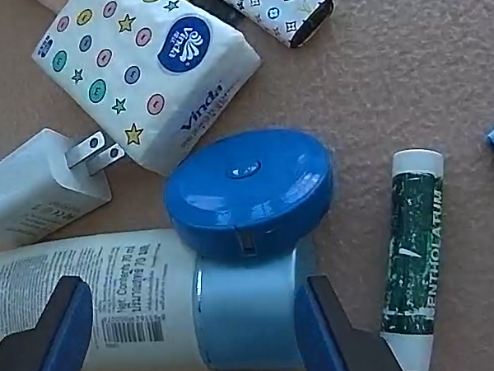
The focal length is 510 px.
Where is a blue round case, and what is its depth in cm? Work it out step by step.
Pixel: (249, 194)
Opposite edges: (170, 222), (332, 171)
Size in the image = √((332 − 170)² + (222 − 171)²) = 170 px
Actual size ≈ 4.4 cm
Distance from the camera = focal length × actual size ÷ size in the image = 510 × 4.4 ÷ 170 = 13.2 cm
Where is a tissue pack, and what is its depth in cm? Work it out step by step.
Pixel: (144, 72)
Opposite edges: (92, 118), (188, 3)
Size in the image = √((188 − 92)² + (118 − 3)²) = 150 px
Actual size ≈ 4.8 cm
Distance from the camera = focal length × actual size ÷ size in the image = 510 × 4.8 ÷ 150 = 16.3 cm
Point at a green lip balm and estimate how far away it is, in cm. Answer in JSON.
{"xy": [413, 250], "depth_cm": 11.9}
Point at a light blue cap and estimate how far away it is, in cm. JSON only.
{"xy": [252, 312], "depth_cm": 12.6}
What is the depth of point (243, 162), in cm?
14.3
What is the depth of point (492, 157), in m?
0.13
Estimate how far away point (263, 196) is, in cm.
12.6
